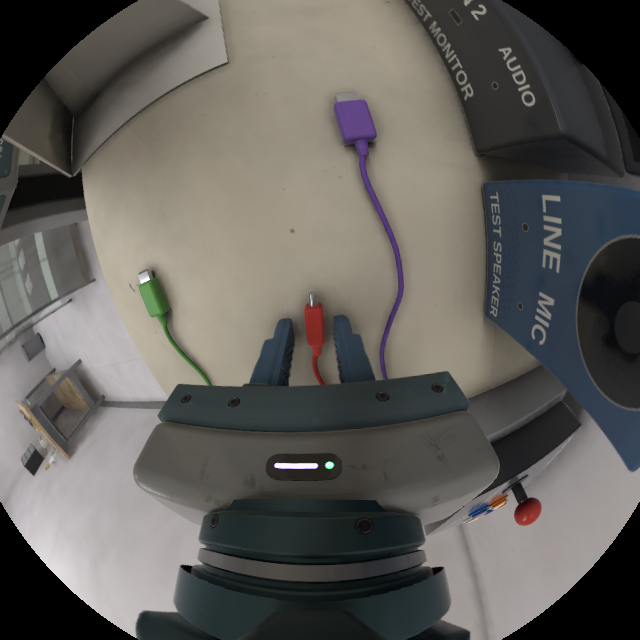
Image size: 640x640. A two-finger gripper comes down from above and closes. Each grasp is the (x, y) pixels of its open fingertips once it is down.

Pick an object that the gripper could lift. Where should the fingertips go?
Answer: [[142, 320], [188, 297]]

